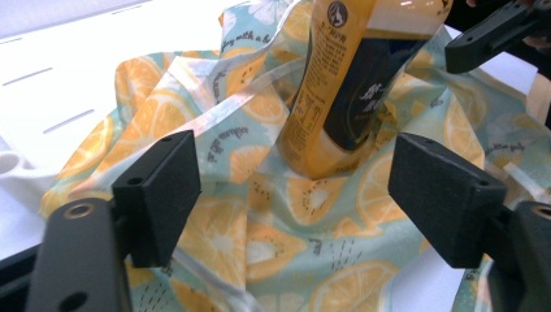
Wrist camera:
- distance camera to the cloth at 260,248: 144 mm.
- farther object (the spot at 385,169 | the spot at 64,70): The spot at 64,70.
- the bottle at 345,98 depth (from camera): 148 mm.
